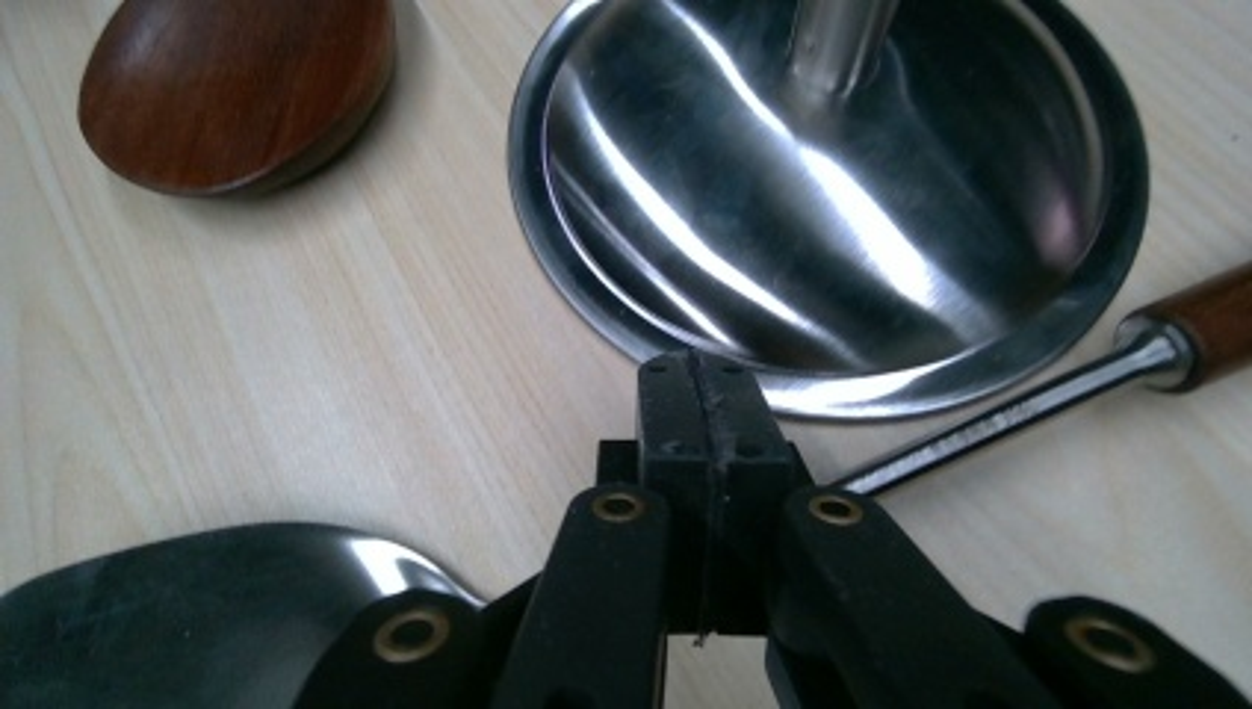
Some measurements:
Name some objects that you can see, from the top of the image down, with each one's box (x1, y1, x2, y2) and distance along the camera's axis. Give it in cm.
1. stainless steel lid: [511, 0, 1149, 419]; 13.4 cm
2. brown wooden bowl: [80, 0, 396, 195]; 15.5 cm

